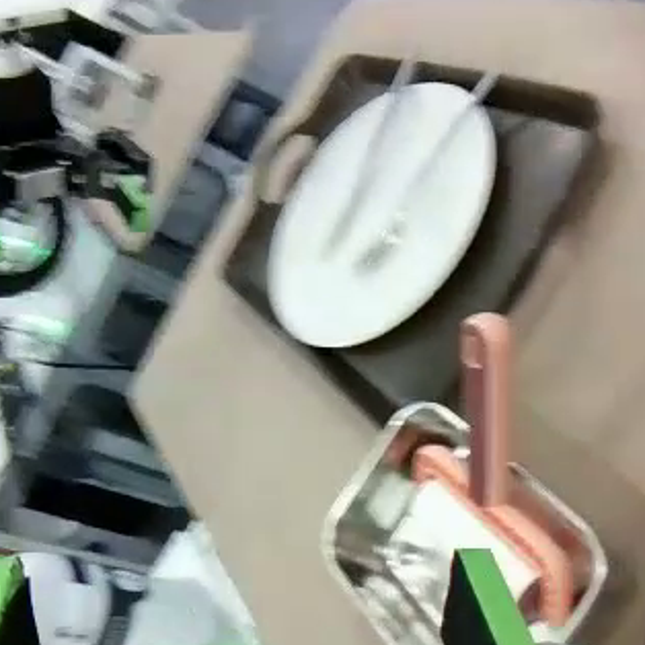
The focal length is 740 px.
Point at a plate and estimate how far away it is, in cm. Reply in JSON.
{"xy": [331, 302], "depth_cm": 64.1}
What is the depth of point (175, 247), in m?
1.88
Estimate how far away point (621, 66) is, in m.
0.47
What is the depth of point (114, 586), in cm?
82.1
